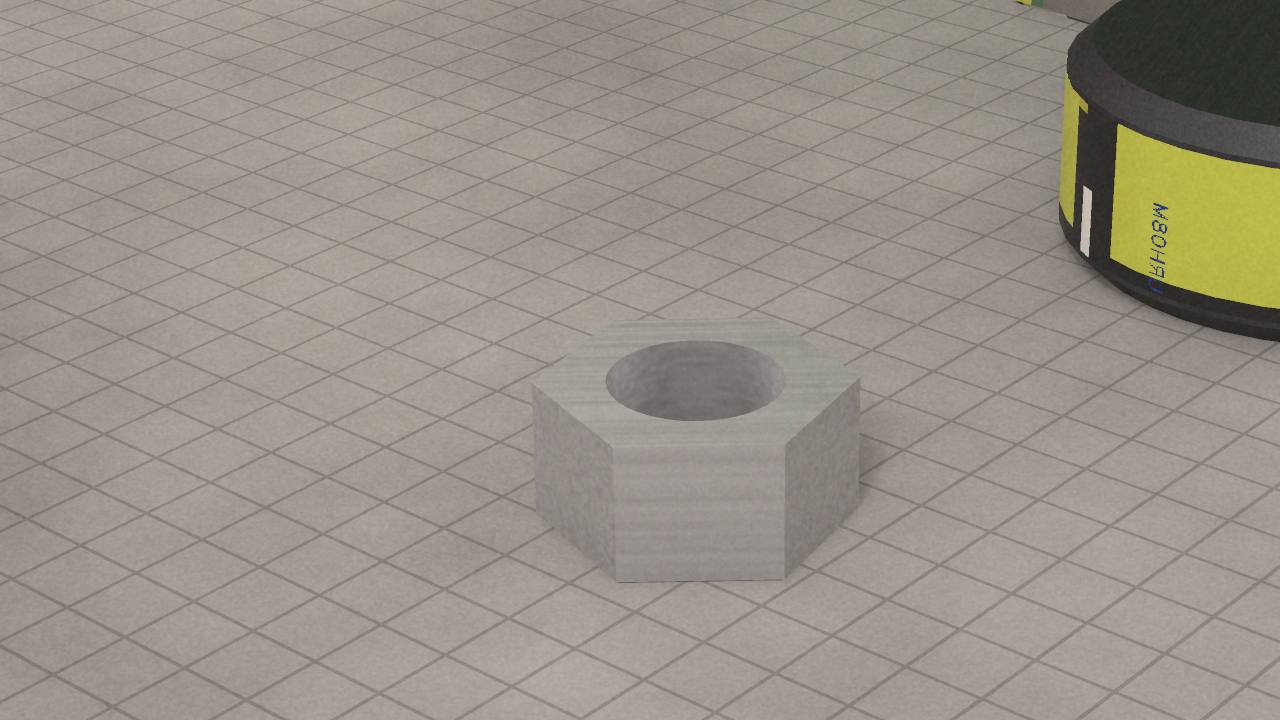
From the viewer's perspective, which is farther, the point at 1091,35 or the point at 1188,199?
the point at 1091,35

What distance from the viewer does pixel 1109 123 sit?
0.45m

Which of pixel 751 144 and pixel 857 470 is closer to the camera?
pixel 857 470

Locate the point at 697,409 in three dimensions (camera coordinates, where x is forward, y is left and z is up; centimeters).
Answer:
(41.1, -0.8, -0.7)

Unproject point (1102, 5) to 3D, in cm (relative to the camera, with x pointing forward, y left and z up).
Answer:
(57.4, -9.1, 6.9)

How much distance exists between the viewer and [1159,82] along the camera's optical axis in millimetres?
452

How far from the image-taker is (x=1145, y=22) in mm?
477

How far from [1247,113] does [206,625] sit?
0.17 meters

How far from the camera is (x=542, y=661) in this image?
370 millimetres

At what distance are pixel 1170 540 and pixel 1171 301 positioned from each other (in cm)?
6.7

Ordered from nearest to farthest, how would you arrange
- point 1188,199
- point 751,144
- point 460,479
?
point 460,479, point 1188,199, point 751,144

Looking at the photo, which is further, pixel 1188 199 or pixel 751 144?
pixel 751 144

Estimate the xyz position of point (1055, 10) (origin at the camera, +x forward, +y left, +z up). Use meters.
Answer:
(0.583, -0.083, 0.070)

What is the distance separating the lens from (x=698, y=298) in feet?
1.53

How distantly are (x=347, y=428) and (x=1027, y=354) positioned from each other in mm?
104

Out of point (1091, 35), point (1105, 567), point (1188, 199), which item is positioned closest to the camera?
point (1105, 567)

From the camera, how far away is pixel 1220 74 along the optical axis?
45.5cm

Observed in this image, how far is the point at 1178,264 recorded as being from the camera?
1.471ft

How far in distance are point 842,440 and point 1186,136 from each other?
0.08 meters

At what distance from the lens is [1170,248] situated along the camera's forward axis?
1.471 ft

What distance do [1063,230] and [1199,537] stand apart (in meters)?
0.09

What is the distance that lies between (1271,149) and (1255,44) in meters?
0.04

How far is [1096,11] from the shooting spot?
0.58m
